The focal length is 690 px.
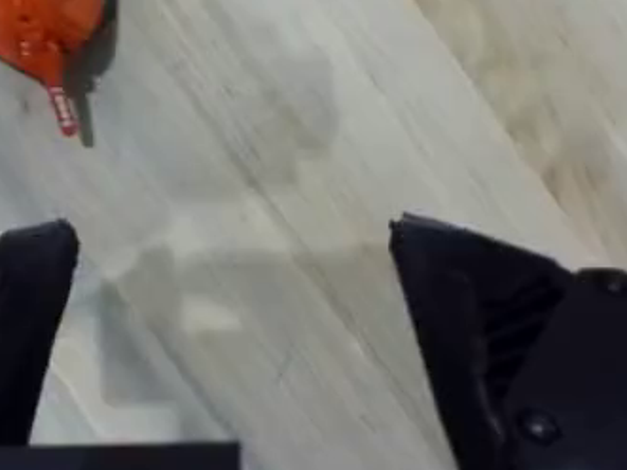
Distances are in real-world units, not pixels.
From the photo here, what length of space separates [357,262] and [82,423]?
0.174 m

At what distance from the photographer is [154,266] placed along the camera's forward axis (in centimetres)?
37.4

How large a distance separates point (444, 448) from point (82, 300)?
215 millimetres

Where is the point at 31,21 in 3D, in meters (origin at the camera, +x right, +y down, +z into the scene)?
(-0.128, -0.097, 0.296)

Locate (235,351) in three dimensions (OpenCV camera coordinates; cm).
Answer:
(-4.3, 6.4, 38.2)

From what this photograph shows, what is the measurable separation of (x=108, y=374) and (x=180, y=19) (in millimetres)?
198

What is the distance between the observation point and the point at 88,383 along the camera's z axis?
0.371 m

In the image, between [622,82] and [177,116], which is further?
[622,82]

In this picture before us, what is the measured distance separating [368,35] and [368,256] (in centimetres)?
12.3

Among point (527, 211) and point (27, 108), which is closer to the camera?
point (27, 108)

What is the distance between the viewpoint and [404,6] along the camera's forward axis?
388 mm

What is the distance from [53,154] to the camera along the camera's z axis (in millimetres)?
363

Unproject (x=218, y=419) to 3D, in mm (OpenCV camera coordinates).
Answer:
(-52, 101, 383)

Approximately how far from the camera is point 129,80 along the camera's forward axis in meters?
0.367

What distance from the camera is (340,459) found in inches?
15.49

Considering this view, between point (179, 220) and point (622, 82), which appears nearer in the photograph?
point (179, 220)

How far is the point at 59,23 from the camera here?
1.001 feet

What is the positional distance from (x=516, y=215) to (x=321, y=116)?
12.2 centimetres

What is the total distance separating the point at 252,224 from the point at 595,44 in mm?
218

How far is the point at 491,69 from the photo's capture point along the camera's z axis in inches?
15.62

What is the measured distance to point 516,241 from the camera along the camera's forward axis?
1.322ft
